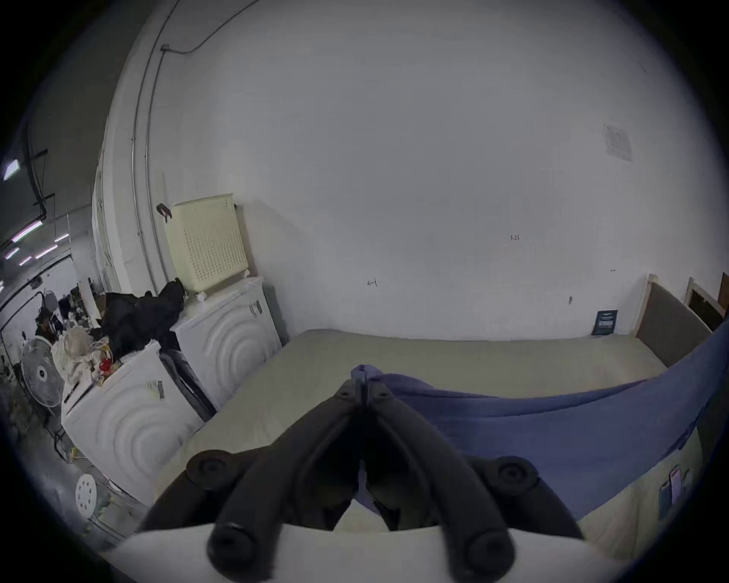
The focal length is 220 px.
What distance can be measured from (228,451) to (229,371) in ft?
1.414

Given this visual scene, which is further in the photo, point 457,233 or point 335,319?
point 335,319

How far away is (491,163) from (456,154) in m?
0.142

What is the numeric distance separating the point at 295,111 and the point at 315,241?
0.680 m

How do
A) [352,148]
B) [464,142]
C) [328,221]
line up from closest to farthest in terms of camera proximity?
[464,142] → [352,148] → [328,221]

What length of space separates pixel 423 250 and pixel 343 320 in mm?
560

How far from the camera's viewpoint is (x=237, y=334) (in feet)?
2.992

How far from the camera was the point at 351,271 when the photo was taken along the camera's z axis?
1017 mm

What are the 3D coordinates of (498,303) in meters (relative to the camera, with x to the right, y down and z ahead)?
(0.594, 0.049, 0.842)

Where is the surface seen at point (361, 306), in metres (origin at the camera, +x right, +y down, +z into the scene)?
(-0.018, 0.072, 1.074)

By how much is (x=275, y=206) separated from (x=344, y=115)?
0.566 meters

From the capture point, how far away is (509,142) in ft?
1.884

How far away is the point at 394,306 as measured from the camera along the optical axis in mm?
1017

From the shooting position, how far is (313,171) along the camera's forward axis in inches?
34.33

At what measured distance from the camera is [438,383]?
70.6 centimetres

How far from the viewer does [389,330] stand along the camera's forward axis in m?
1.077

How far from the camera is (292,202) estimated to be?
96.7 centimetres

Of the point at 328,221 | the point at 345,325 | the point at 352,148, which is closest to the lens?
the point at 352,148

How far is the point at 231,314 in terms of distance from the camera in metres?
0.889

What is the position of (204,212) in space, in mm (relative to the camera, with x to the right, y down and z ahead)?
(-794, -397, 828)

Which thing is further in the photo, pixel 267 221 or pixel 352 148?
pixel 267 221

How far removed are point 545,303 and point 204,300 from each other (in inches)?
63.19

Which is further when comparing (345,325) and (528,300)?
(345,325)
